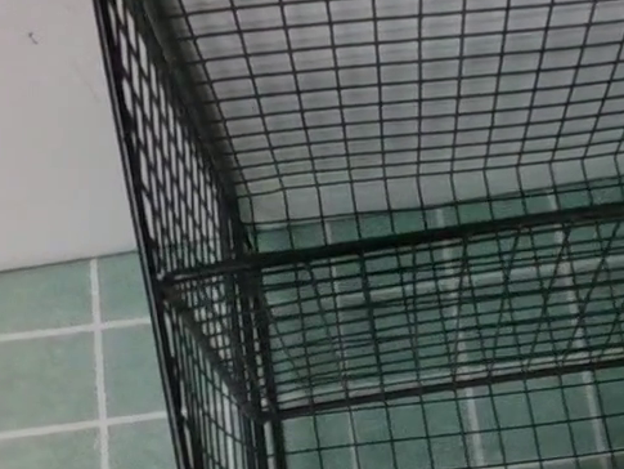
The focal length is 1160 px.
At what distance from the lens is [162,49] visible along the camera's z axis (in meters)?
0.345

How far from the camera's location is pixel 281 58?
36.8 centimetres

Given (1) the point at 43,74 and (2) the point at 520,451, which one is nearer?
(1) the point at 43,74

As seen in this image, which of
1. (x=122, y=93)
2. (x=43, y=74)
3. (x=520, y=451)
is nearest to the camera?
(x=122, y=93)

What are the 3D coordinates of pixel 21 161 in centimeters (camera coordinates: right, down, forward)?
(-9.6, -2.4, 40.8)

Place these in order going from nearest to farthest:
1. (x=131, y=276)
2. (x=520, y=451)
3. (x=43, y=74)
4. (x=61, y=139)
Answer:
1. (x=43, y=74)
2. (x=61, y=139)
3. (x=520, y=451)
4. (x=131, y=276)

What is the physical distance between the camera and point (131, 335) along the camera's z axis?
0.481m

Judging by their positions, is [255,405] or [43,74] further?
[255,405]

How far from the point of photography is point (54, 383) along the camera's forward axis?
0.476 metres

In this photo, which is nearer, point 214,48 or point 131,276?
point 214,48

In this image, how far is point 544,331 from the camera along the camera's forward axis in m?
0.457

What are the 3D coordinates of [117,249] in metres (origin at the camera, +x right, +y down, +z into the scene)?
(-0.078, 0.006, 0.487)

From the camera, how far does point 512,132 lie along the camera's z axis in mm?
434

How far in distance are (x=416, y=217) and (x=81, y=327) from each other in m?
0.142

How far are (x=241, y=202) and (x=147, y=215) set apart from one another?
0.165m

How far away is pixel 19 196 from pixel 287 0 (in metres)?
0.146

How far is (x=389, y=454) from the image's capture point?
1.466 feet

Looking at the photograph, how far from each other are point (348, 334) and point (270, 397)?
0.138 feet

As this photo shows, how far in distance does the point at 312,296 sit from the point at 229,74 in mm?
123

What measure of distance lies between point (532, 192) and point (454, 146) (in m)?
0.057

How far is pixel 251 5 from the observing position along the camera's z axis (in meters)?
0.335

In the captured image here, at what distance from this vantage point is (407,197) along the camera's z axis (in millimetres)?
475

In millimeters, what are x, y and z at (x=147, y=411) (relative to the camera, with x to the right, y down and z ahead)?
(-64, 70, 468)
